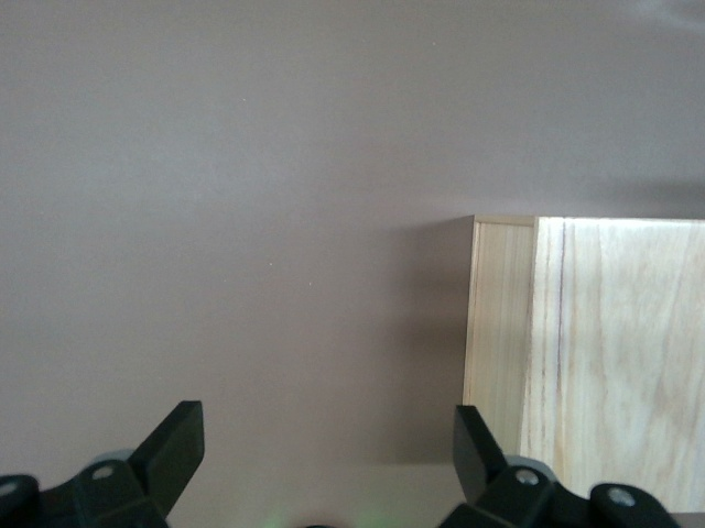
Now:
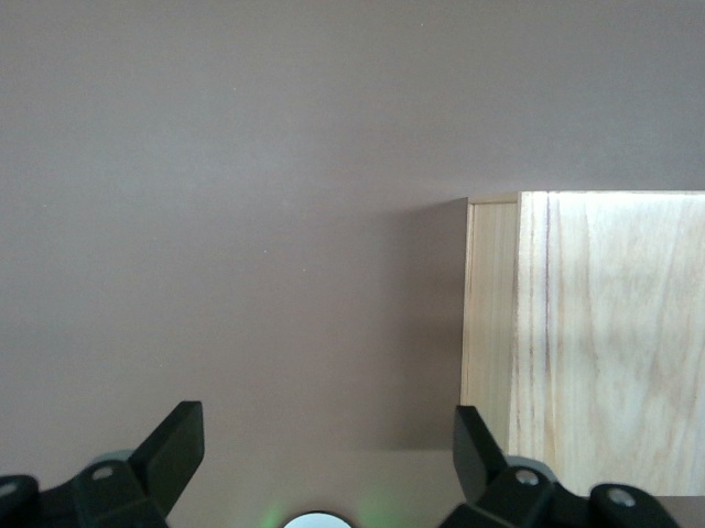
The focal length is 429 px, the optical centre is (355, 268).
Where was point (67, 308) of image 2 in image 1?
[63, 319]
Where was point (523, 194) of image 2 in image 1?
[540, 219]
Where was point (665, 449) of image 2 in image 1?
[668, 467]
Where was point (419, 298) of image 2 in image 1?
[423, 314]
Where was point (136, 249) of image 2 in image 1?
[137, 259]
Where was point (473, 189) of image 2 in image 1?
[479, 208]
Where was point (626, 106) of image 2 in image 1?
[627, 131]
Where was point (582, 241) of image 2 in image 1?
[594, 266]
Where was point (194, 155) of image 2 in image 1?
[201, 165]
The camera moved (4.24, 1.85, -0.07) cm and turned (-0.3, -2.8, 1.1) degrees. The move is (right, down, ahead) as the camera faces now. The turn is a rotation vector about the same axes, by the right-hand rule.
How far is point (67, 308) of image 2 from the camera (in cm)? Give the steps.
Match in image 1: (63, 319)
Lens distortion: small
Corrected for the turn = (63, 319) rotated by (0.3, 2.8, -1.1) degrees = (94, 320)
Parallax in x = 94 - 67 = 27 px
Pixels from centre = 94 - 355 = -261 px
Depth = (focal length × move right - pixels from centre × move ahead) / parallax = (429 × 4.24 - (-261) × (-0.07)) / 27 = (1818.96 - 18.27) / 27 = 1800.69 / 27 = 66.7 cm
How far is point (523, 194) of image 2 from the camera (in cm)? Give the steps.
Match in image 1: (540, 219)
Lens distortion: small
Corrected for the turn = (540, 219) rotated by (0.3, 2.8, -1.1) degrees = (565, 212)
Parallax in x = 565 - 523 = 42 px
Pixels from centre = 565 - 355 = 210 px
Depth = (focal length × move right - pixels from centre × move ahead) / parallax = (429 × 4.24 - 210 × (-0.07)) / 42 = (1818.96 - (-14.7)) / 42 = 1833.66 / 42 = 43.7 cm
